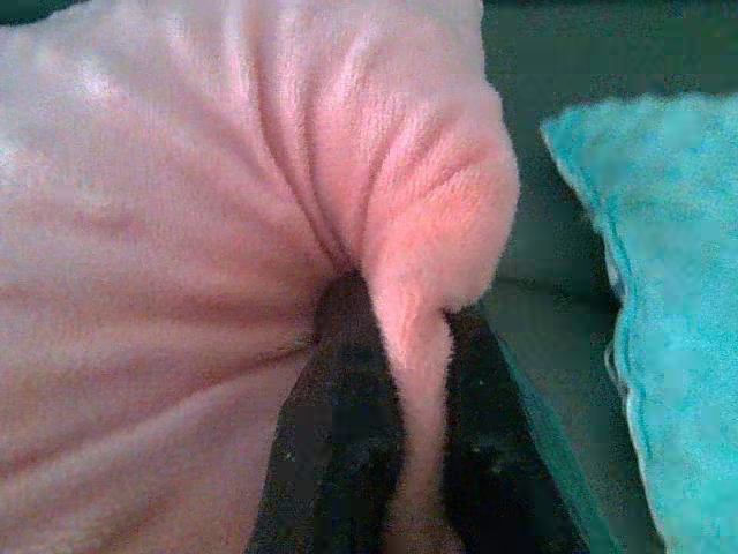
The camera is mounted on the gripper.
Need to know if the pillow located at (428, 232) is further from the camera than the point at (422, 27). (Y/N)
N
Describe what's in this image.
Two dark gripper fingers are pinching a fold of soft pink fabric that looks like a cushion, with a turquoise cushion off to the right against a dark green background.
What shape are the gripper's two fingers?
They are long and taper toward rounded tips.
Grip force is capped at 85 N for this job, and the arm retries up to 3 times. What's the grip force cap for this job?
The grip force cap is 85 N.
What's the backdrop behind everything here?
A dark green surface, possibly a sofa
